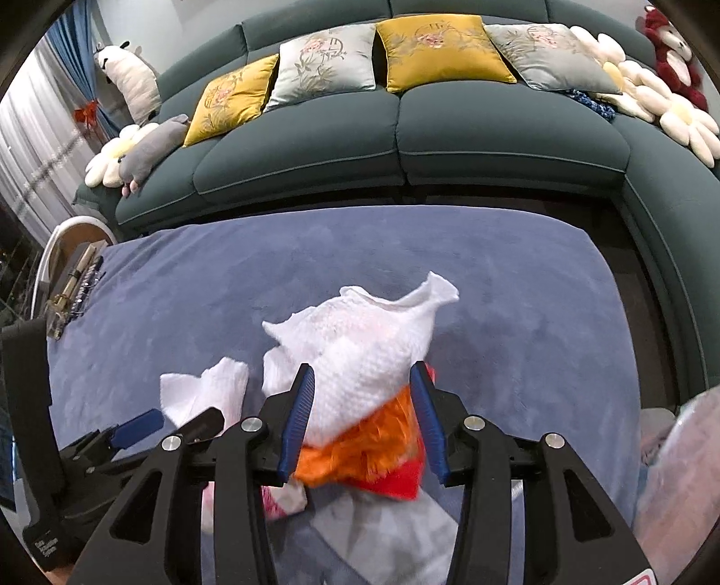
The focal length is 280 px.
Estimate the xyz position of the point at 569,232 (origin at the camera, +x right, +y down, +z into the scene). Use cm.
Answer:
(22.3, -7.6, 23.3)

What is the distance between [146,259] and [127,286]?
61mm

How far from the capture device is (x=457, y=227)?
0.267m

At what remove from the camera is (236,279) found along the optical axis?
0.977 feet

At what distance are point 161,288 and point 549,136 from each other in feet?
2.854

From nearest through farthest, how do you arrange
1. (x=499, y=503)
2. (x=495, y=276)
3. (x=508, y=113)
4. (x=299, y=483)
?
(x=499, y=503)
(x=299, y=483)
(x=495, y=276)
(x=508, y=113)

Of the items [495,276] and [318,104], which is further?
[318,104]

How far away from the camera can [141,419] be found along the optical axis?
0.521ft

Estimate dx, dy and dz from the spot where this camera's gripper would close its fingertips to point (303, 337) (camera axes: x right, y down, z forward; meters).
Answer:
(-0.039, -0.014, 0.048)

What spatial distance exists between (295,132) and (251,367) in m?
0.711

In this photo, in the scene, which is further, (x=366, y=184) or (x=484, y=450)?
(x=366, y=184)

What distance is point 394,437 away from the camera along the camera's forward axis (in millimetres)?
132

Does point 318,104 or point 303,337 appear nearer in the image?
point 303,337

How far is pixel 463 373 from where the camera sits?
19.0 cm

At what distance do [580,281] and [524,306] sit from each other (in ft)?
0.236

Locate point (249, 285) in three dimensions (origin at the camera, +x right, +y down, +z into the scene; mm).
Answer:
(-122, -19, 287)

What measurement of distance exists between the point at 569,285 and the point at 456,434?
21.1 cm

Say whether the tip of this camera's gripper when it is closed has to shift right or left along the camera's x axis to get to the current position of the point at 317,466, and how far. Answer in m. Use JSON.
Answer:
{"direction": "left", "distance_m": 0.026}

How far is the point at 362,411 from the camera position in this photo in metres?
0.131

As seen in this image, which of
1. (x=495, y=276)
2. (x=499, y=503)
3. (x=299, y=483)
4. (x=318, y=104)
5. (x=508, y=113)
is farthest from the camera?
(x=318, y=104)

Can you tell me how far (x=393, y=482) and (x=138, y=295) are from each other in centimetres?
43.9

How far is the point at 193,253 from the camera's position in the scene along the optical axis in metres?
0.352

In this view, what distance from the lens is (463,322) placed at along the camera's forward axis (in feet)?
0.693

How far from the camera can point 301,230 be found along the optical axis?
1.041ft

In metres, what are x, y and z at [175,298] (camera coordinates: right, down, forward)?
(-0.245, -0.006, 0.309)

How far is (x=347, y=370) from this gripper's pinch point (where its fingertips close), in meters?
0.014

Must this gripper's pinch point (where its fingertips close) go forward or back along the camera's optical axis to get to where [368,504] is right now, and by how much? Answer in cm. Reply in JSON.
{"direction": "forward", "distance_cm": 2.0}
